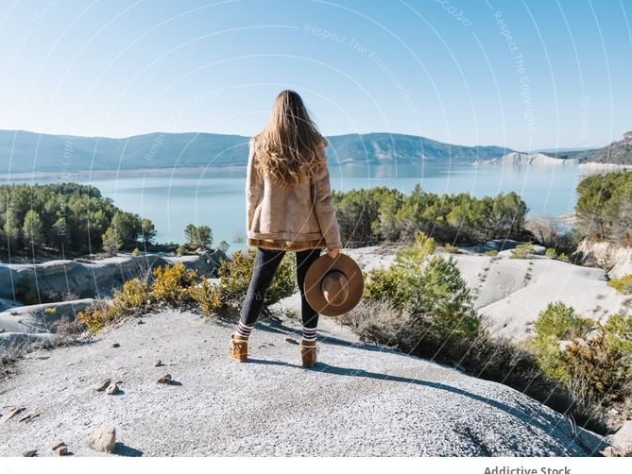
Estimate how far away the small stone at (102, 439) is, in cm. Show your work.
Edges: (87, 439), (116, 439)
Actual size ~ 16.8 cm
Apparent size = 116 - 87 = 29 px
Focal length ~ 420 px
Depth = focal length * actual size / apparent size = 420 * 16.8 / 29 = 243.3 cm
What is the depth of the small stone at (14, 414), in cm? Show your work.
Edges: (2, 420), (24, 407)
Actual size ~ 18.6 cm
Apparent size = sqrt((24 - 2)**2 + (420 - 407)**2) = 26 px
Depth = focal length * actual size / apparent size = 420 * 18.6 / 26 = 300.5 cm
